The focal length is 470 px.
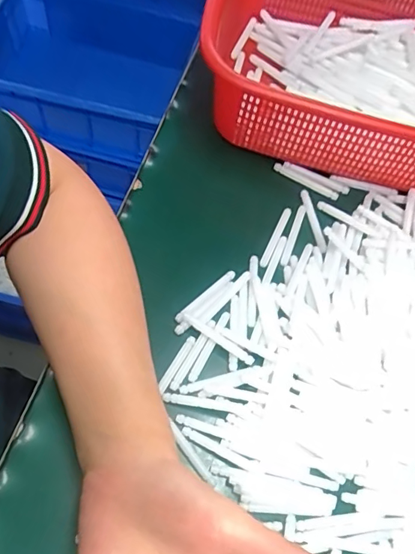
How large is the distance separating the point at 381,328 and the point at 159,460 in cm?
18.8

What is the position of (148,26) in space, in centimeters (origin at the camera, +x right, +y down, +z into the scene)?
(-11.8, -45.6, 103.1)

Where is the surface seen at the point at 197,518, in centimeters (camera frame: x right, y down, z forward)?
(-0.4, 11.0, 19.1)

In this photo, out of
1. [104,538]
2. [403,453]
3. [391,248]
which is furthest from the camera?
[391,248]

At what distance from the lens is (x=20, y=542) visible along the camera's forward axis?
0.802 feet

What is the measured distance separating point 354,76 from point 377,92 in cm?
2.8

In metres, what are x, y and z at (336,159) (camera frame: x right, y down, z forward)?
(0.101, -0.084, 0.402)

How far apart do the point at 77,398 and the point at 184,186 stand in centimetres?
26.3

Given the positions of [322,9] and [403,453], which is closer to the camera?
[403,453]

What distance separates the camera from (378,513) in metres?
0.268

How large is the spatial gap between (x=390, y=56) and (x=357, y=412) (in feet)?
1.068

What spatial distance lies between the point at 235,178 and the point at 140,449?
0.277m

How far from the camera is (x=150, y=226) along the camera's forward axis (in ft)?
1.595

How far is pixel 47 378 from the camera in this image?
297mm

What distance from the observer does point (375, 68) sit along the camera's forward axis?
0.456 metres

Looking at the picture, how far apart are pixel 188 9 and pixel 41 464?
0.933 meters

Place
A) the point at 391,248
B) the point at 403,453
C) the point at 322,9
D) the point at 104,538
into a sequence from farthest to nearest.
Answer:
the point at 322,9 > the point at 391,248 > the point at 403,453 > the point at 104,538

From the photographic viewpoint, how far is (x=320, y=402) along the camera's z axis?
0.300 m

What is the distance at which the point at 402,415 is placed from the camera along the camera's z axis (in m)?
0.295

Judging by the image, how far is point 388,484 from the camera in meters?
0.277

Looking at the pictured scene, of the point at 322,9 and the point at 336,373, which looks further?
the point at 322,9

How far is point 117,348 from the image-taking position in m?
0.258
